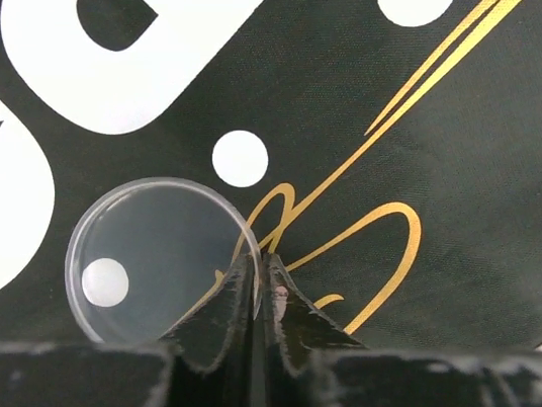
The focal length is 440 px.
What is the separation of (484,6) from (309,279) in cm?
8.8

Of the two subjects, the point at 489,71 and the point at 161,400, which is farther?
the point at 489,71

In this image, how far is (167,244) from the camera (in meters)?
0.141

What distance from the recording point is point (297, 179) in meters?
0.130

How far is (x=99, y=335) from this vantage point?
0.491 ft

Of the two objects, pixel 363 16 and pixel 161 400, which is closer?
pixel 161 400

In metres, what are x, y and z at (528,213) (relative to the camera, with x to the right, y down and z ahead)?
(0.072, 0.003, 0.122)

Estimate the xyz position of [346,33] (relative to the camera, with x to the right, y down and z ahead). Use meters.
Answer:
(0.020, -0.046, 0.119)

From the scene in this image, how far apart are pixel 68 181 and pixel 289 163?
0.072 meters

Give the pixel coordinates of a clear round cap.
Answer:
[153,256]

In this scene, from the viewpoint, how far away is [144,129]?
134 millimetres

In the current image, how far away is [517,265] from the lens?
0.409 ft

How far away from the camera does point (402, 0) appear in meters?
0.115

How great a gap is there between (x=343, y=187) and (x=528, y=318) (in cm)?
6.6

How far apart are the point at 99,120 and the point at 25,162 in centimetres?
3.0

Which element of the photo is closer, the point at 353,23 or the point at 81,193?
the point at 353,23

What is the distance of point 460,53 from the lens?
0.379 ft

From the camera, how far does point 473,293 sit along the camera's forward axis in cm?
12.8
